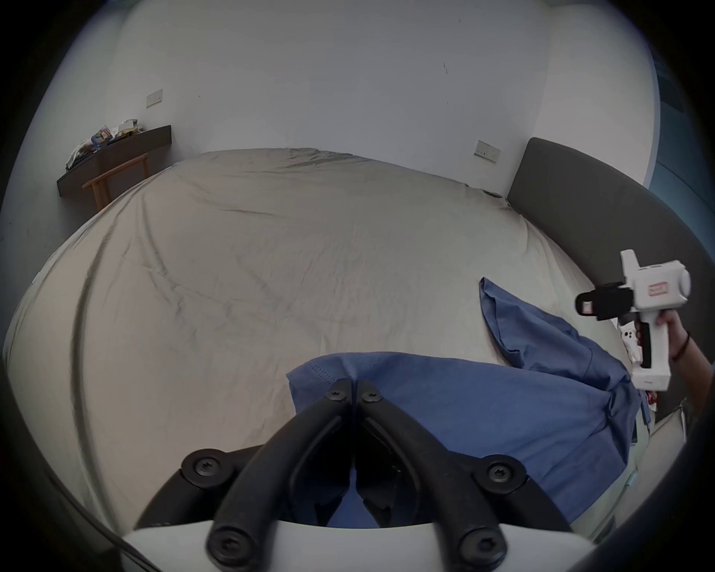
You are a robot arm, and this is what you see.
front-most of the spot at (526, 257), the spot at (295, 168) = spot at (526, 257)
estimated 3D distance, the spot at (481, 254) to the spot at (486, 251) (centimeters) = 3.4
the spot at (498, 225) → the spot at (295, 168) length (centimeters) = 74.6
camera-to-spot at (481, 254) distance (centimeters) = 41.1
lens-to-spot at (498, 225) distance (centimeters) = 61.4
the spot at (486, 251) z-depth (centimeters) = 42.9
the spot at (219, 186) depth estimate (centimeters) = 46.7
